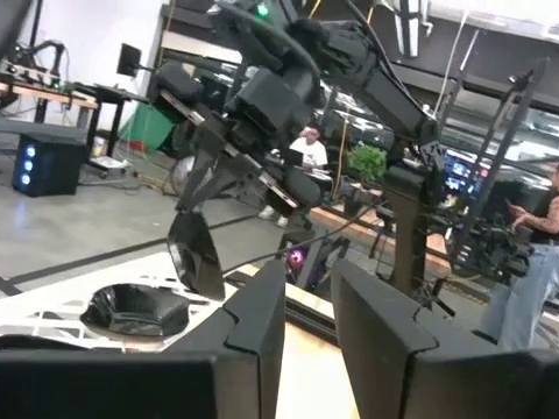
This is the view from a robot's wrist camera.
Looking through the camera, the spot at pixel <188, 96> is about 0.37 metres away.
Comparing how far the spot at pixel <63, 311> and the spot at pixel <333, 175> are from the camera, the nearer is the spot at pixel <63, 311>.
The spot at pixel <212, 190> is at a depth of 0.37 metres.
